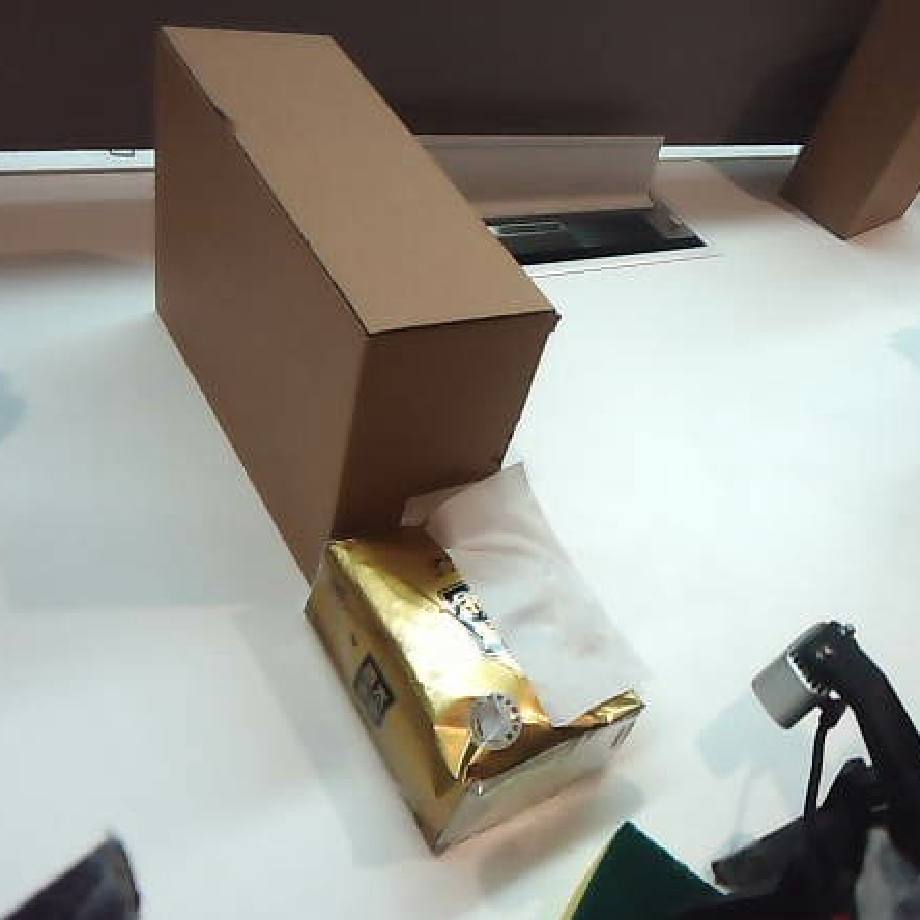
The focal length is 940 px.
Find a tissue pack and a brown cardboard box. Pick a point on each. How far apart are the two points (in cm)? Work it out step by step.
Tissue pack: pixel (469, 744), depth ≈ 38.3 cm
Brown cardboard box: pixel (357, 330), depth ≈ 36.1 cm
Gap in the image plane ≈ 17.0 cm
Depth gap = 38.3 - 36.1 = 2.2 cm
Distance = sqrt(gap in the image plane^2 + depth gap^2) = sqrt(17.0^2 + 2.2^2) = 17.1 cm
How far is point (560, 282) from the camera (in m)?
0.761
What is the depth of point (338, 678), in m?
0.445
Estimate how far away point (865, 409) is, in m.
0.791
